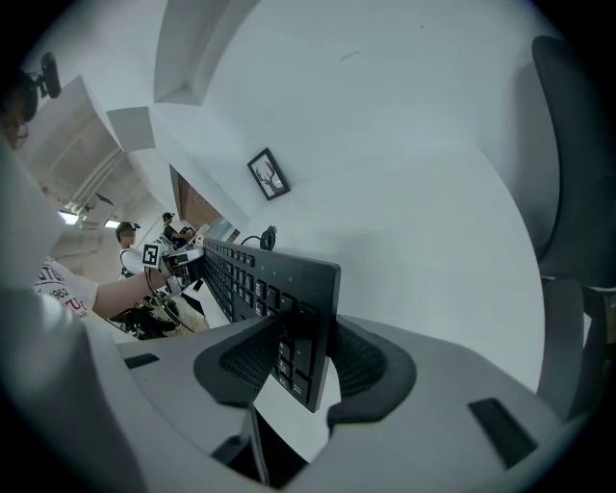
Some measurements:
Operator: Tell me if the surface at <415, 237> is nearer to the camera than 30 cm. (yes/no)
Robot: yes
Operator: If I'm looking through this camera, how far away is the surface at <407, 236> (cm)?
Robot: 19.4 cm
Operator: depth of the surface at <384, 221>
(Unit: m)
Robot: 0.235 m
